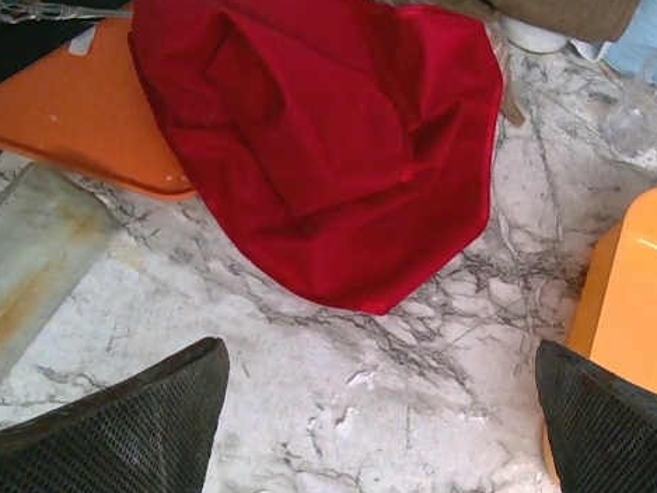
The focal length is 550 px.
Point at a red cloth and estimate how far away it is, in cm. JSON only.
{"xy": [327, 115], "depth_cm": 35.6}
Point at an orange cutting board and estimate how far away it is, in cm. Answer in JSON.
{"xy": [74, 114], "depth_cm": 39.2}
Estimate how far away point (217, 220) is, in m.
0.375
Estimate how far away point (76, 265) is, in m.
0.361
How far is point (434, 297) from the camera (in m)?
0.408
